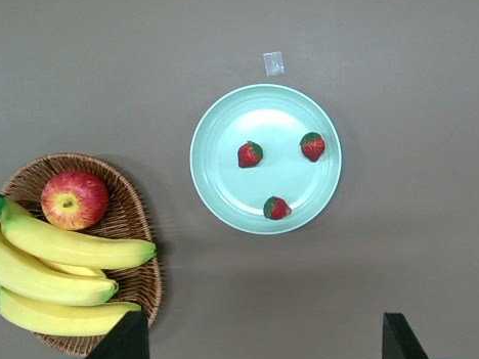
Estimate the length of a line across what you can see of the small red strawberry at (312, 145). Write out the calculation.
Actual size ≈ 3.2 cm
Opposite edges: (303, 136), (320, 153)
Size in the image = √((320 - 303)² + (153 - 136)²) = 24 px
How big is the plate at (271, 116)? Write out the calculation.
Actual size ≈ 19.7 cm
Opposite edges: (190, 159), (341, 159)
Size in the image = 341 - 190 = 151 px
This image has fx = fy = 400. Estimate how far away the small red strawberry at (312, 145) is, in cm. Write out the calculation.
Distance from the camera = focal length · actual size / size in the image = 400 · 3.2 / 24 = 53.3 cm
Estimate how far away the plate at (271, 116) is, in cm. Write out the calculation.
Distance from the camera = focal length · actual size / size in the image = 400 · 19.7 / 151 = 52.2 cm
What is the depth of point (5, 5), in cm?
53.0
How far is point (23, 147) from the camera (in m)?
0.545
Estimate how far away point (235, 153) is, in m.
0.537
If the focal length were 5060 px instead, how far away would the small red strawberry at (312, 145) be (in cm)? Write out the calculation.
Distance from the camera = focal length · actual size / size in the image = 5060 · 3.2 / 24 = 674.7 cm
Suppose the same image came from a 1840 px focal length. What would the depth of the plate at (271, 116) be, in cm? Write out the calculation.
Distance from the camera = focal length · actual size / size in the image = 1840 · 19.7 / 151 = 240.1 cm
